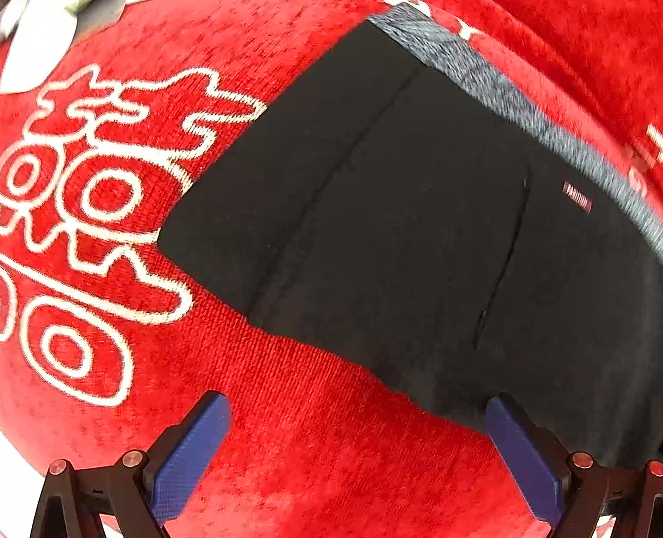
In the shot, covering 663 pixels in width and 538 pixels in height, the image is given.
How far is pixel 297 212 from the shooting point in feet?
0.518

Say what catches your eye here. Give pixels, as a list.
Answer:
- black pants [429,224]
- red cloth [329,488]

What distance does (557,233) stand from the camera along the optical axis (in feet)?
0.529

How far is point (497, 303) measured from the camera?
0.150m

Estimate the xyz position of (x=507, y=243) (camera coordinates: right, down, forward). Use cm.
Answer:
(10.1, -1.7, 15.9)

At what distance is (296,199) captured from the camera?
0.523 feet

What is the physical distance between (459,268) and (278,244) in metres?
0.095

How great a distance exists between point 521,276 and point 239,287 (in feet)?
0.512

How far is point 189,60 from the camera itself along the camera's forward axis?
0.611 ft

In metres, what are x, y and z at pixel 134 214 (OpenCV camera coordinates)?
(-0.132, -0.040, 0.175)

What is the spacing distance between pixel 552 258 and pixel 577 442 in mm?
126

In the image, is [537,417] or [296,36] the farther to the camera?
[296,36]

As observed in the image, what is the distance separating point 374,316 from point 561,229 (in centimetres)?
14.1

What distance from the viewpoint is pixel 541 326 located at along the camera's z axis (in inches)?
5.74

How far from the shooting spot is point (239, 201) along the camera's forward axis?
15.7 cm

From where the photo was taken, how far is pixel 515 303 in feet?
0.492
